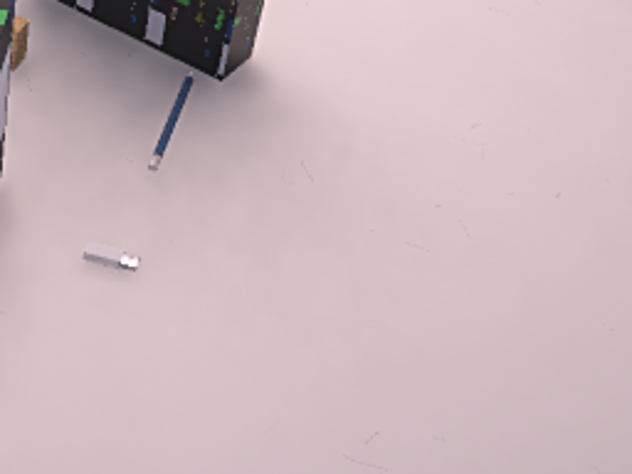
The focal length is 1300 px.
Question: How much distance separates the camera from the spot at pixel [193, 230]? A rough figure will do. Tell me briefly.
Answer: It's about 1002 mm away.

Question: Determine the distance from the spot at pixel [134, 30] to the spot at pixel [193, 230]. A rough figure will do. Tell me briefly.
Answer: I'd say 256 mm.

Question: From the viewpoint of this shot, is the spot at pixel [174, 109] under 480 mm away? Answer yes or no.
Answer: no

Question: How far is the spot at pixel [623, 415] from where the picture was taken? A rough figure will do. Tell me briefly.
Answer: Roughly 961 mm.

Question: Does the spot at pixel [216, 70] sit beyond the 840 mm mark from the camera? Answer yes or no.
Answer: yes

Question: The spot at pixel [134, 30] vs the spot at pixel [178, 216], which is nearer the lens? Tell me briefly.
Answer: The spot at pixel [178, 216].

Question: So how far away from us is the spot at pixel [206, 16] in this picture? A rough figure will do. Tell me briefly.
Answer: Its depth is about 1122 mm.

